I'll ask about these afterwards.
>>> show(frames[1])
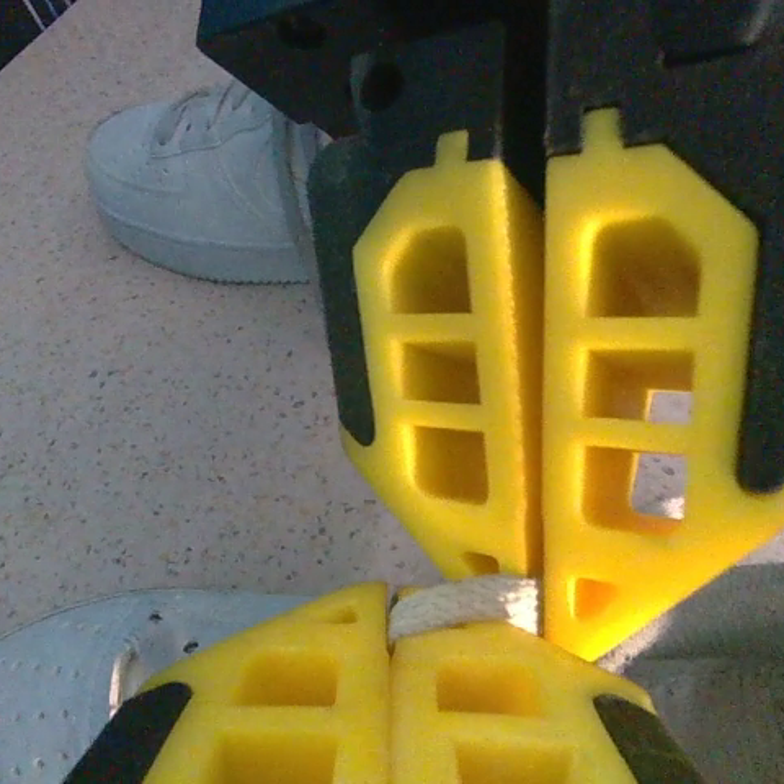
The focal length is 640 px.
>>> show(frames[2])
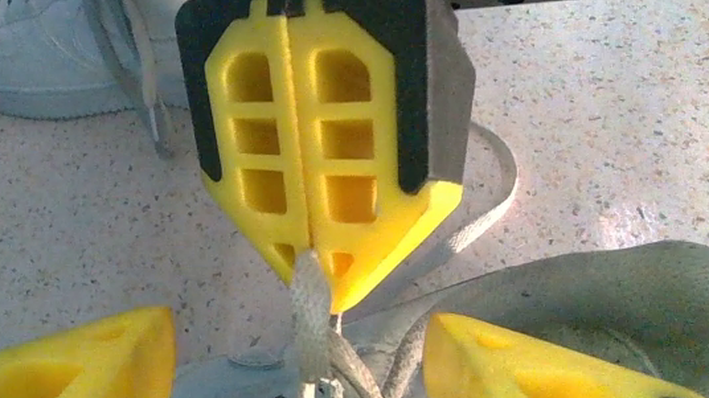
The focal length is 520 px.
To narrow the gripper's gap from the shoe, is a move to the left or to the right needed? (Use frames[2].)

left

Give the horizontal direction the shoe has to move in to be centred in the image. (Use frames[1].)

right

